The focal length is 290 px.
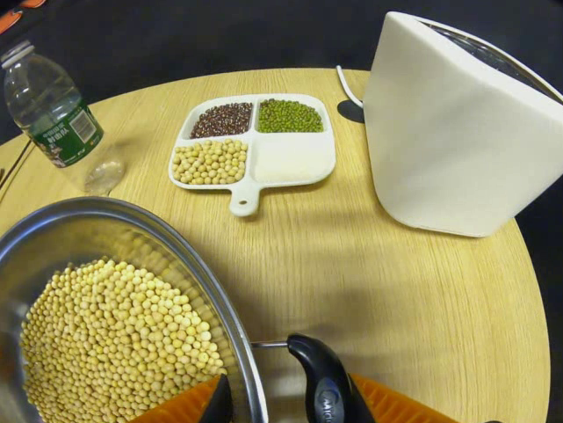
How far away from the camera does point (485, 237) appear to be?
208 millimetres

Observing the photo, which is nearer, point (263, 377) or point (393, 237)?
point (263, 377)

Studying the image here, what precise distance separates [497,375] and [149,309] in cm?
27.8

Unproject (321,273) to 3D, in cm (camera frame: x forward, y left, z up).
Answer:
(19.2, -2.8, -5.0)

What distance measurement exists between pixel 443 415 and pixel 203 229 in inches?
8.31

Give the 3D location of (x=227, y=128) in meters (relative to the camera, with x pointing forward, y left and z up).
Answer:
(0.277, 0.055, 0.099)

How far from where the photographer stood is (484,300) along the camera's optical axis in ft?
0.567

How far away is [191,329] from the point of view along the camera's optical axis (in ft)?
0.539

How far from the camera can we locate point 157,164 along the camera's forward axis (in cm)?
26.9

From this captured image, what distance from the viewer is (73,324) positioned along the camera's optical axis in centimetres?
16.3

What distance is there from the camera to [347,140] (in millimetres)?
280

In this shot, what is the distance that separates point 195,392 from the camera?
10.8cm

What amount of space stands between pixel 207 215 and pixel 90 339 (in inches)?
5.97

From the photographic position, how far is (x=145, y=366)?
0.495 feet

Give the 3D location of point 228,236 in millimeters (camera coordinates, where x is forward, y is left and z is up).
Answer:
(213, 41, -21)

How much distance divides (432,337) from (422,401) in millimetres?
54

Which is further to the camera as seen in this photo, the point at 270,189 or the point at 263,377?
the point at 270,189

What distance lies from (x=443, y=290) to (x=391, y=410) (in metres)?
0.127

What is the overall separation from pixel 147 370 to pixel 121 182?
0.208 m

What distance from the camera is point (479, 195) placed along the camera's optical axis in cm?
15.0

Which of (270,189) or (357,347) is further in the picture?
(270,189)
